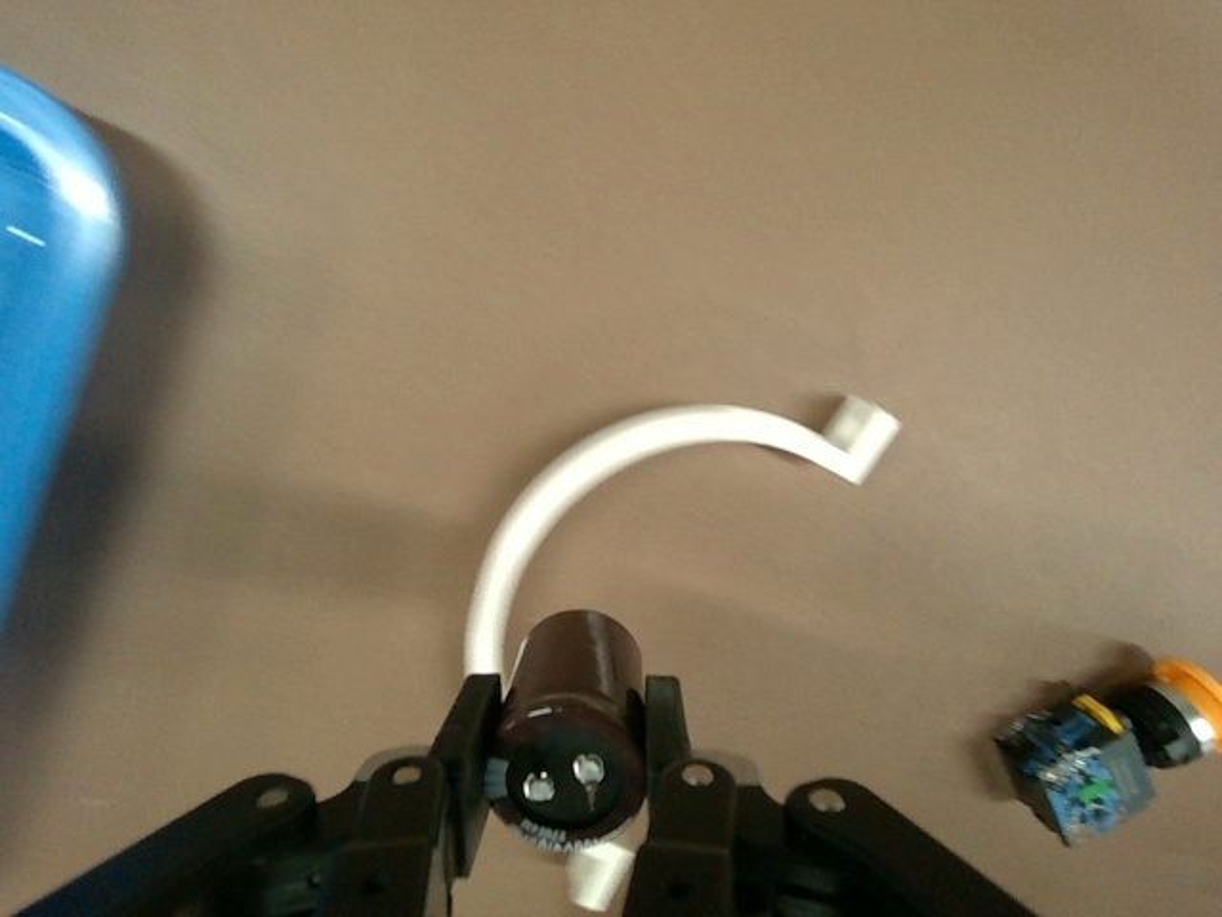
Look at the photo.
Estimate the actual length of the capacitor at 566,765. Use centimetres. Just the number.
5.0
Estimate the distance between the camera and the capacitor at 566,765. Use centimetres. Just the number.
13.1
For a two-finger grasp, how wide is the capacitor at 566,765? Use centimetres. Just the number.
2.5
